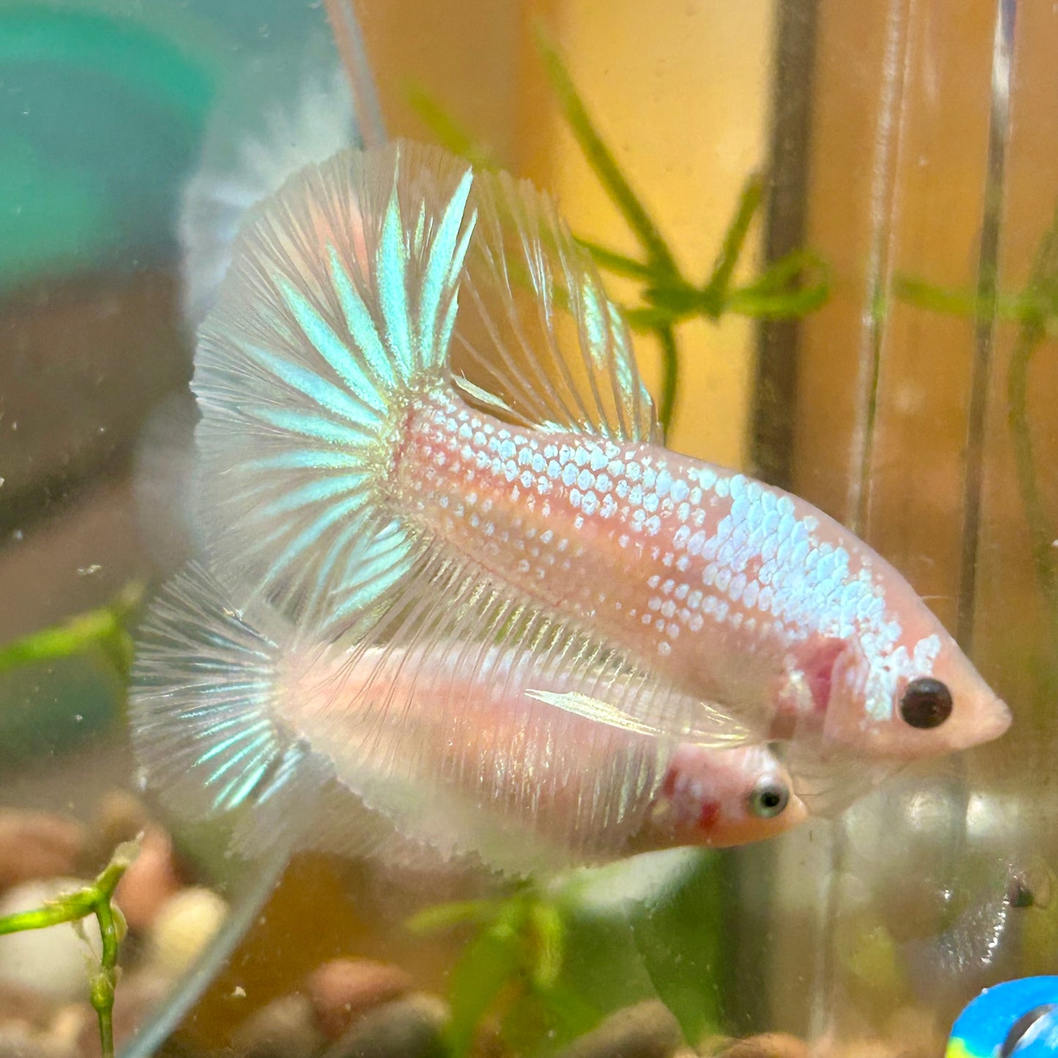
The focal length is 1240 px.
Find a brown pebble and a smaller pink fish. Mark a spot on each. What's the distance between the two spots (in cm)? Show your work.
Brown pebble: at (148, 880), depth ≈ 10.4 cm
Smaller pink fish: at (421, 746), depth ≈ 8.9 cm
Difference in the image plane ≈ 2.8 cm
Depth difference = 10.4 − 8.9 = 1.5 cm
Distance = √(difference in the image plane² + depth difference²) = √(2.8² + 1.5²) = 3.2 cm
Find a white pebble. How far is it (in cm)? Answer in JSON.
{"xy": [185, 928], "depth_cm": 10.4}
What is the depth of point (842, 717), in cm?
7.5
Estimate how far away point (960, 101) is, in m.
0.103
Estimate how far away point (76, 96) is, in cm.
10.4
